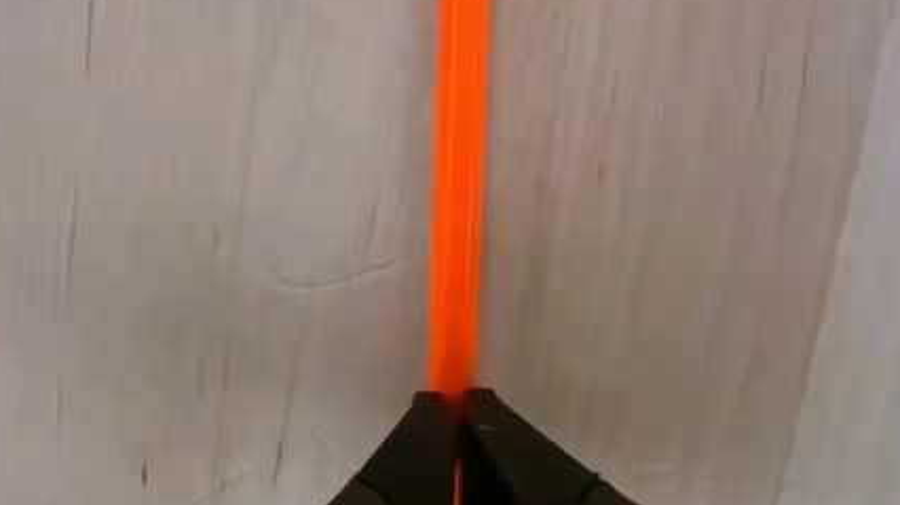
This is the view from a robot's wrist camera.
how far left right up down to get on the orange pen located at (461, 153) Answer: Depth aside, aligning with the orange pen located at (461, 153) needs a move of 0.002 meters to the right and 0.041 meters up.
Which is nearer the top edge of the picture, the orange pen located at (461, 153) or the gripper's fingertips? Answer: The orange pen located at (461, 153) is closer to the top edge than the gripper's fingertips.
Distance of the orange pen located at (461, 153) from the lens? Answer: The orange pen located at (461, 153) is at a depth of 0.104 meters.
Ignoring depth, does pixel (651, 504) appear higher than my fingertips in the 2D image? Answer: No.
